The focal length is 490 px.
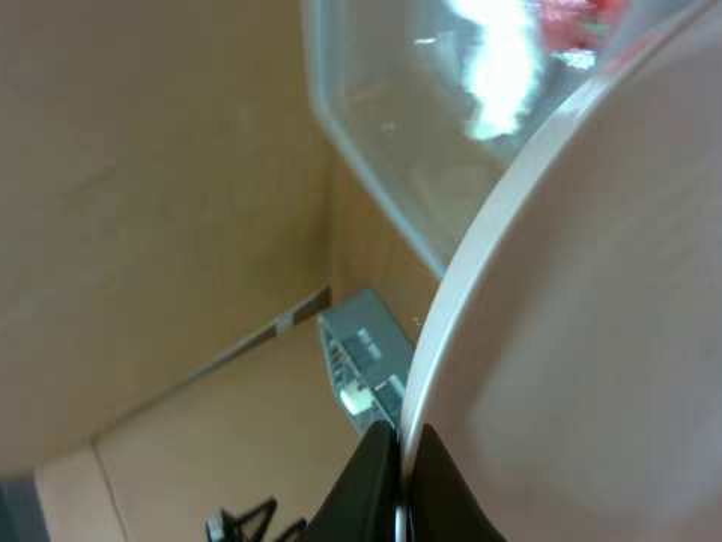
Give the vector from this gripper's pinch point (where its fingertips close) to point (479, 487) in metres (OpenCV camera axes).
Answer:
(0.019, 0.014, 0.013)

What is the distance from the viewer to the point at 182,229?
27.26 inches

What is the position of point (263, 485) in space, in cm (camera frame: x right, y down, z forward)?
(-22.0, 49.2, 113.7)

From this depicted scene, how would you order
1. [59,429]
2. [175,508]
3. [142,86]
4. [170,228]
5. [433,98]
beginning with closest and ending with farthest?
[433,98]
[142,86]
[170,228]
[59,429]
[175,508]

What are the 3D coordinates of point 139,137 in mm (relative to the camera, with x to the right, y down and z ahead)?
(-227, -137, 518)

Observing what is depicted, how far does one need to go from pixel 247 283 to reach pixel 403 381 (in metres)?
0.36

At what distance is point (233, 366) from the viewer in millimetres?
1223

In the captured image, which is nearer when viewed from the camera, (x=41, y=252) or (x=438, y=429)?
(x=438, y=429)

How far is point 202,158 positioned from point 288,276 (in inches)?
17.80

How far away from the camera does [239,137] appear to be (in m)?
0.60

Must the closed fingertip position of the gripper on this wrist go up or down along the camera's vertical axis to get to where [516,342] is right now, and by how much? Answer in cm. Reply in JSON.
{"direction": "up", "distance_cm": 2.0}

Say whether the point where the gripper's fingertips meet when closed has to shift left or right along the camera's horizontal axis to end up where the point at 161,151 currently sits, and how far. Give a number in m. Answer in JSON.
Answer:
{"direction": "left", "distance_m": 0.224}

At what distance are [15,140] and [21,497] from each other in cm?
148.8

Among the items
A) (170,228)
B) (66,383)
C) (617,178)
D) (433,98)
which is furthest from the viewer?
(66,383)

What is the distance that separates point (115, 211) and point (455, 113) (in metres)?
0.41

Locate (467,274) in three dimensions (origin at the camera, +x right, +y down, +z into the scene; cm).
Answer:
(1.8, 0.1, 8.0)

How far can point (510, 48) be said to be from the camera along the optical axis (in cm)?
25.2

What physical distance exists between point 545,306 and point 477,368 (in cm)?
1.9

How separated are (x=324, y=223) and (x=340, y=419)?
563 millimetres

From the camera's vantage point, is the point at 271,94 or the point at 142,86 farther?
the point at 271,94

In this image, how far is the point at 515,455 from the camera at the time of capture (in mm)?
109

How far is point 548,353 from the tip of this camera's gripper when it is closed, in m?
0.04

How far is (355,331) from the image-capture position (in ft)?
2.70

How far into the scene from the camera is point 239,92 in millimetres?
544

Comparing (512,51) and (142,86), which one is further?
(142,86)

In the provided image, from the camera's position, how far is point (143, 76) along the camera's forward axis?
0.46 meters

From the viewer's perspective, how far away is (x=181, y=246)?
28.34 inches
